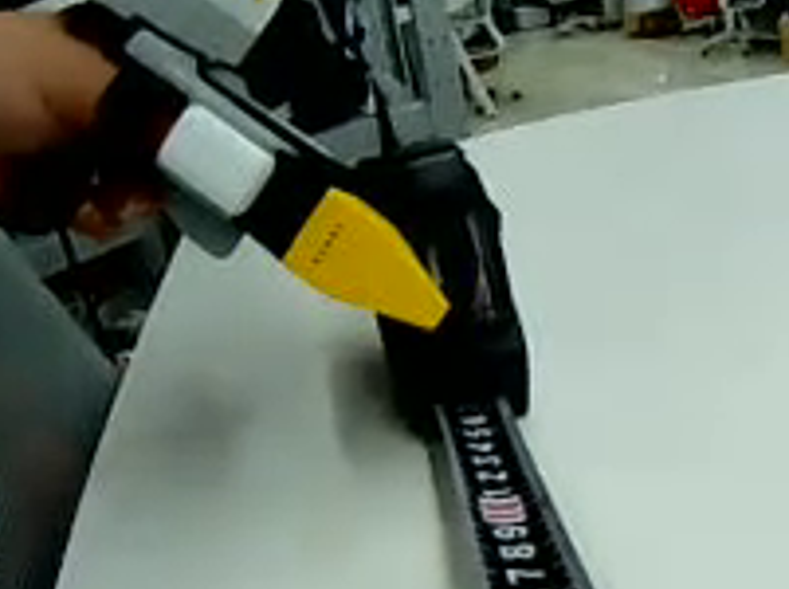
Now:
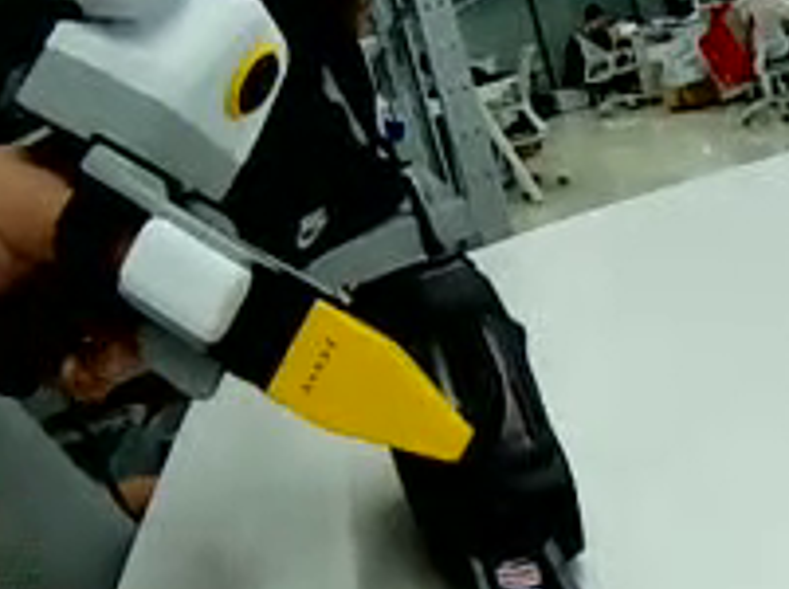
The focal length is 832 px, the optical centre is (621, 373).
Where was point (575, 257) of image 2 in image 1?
[543, 159]
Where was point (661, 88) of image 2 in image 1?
[623, 13]
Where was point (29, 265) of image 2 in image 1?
[66, 128]
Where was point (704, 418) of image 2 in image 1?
[650, 296]
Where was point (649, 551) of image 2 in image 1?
[598, 397]
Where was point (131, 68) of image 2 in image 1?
out of view
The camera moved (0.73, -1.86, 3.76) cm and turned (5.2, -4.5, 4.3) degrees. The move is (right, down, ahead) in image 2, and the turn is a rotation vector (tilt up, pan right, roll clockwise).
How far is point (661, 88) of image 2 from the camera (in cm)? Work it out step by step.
Match in image 1: (623, 13)
Lens distortion: too large to triangulate
Depth by eye ≈ 563.7 cm
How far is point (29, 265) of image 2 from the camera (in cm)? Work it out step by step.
Match in image 1: (66, 128)
Lens distortion: too large to triangulate
Depth by eye ≈ 19.3 cm
